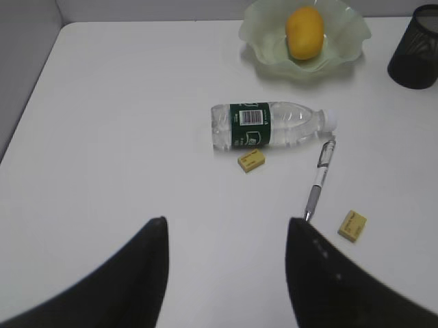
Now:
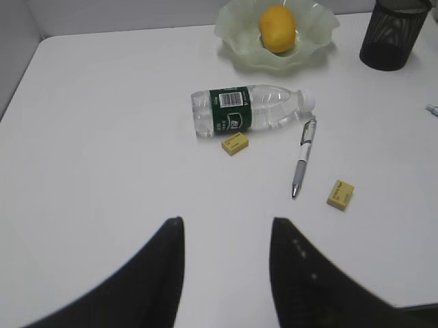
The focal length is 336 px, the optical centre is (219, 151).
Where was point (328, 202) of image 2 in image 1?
[339, 232]
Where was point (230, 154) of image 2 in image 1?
[246, 171]
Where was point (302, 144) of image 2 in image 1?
[318, 167]
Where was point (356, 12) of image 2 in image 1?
[392, 16]
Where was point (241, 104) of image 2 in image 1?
[261, 123]
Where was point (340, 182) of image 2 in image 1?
[353, 213]
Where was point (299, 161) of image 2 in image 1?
[314, 186]
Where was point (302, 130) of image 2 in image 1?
[320, 151]
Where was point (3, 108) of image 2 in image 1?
[24, 101]
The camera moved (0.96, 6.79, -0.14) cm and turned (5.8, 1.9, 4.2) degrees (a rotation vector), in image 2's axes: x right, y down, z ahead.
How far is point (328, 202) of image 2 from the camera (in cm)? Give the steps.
In image 1: (339, 232)
Lens distortion: small
Corrected for the turn = (339, 232) rotated by (-5.8, -1.9, -4.2) degrees = (337, 259)
Parallax in y = 259 - 202 = 57 px
Pixels from centre = 259 - 151 = 108 px
Depth = (focal length * move down - pixels from centre * move ahead) / parallax = (336 * 6.79 - 108 * (-0.14)) / 57 = (2281.44 - (-15.12)) / 57 = 2296.56 / 57 = 40.3 cm
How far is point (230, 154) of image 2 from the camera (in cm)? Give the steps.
In image 1: (246, 171)
Lens distortion: small
Corrected for the turn = (246, 171) rotated by (-5.8, -1.9, -4.2) degrees = (238, 204)
Parallax in y = 204 - 154 = 50 px
Pixels from centre = 204 - 151 = 53 px
Depth = (focal length * move down - pixels from centre * move ahead) / parallax = (336 * 6.79 - 53 * (-0.14)) / 50 = (2281.44 - (-7.42)) / 50 = 2288.86 / 50 = 45.8 cm
